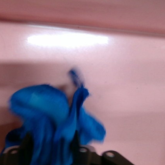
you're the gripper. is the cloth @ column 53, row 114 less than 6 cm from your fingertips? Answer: yep
